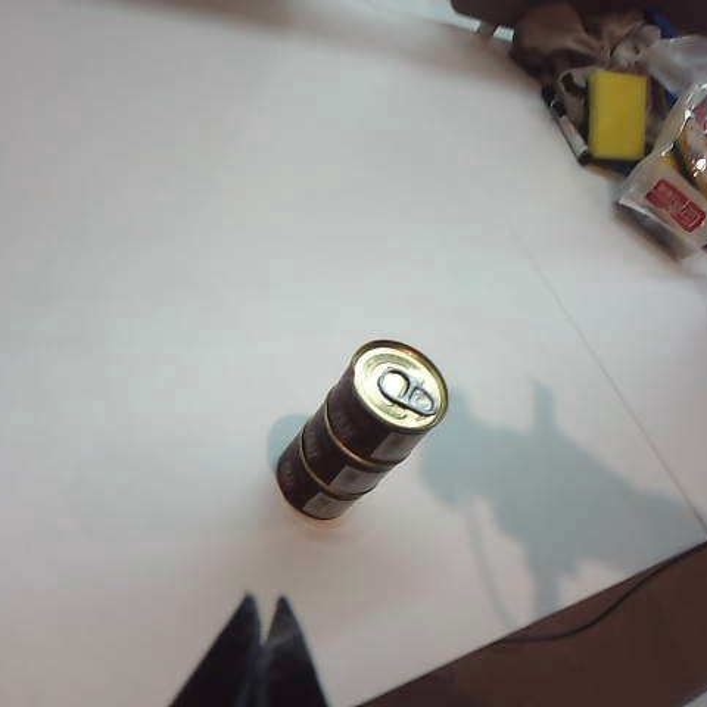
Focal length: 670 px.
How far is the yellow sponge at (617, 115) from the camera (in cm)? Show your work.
Physical size: about 10.5 cm
Edge pixels: (617, 72), (617, 159)
Apparent size = 159 - 72 = 87 px
Depth = focal length * physical size / apparent size = 670 * 10.5 / 87 = 80.9 cm
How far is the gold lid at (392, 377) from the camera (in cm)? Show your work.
Physical size: about 5.2 cm
Edge pixels: (362, 347), (436, 421)
Apparent size = sqrt((436 - 362)^2 + (421 - 347)^2) = 105 px
Depth = focal length * physical size / apparent size = 670 * 5.2 / 105 = 33.2 cm
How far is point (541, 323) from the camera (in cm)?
60.8
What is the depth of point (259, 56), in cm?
64.6
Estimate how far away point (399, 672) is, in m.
0.359
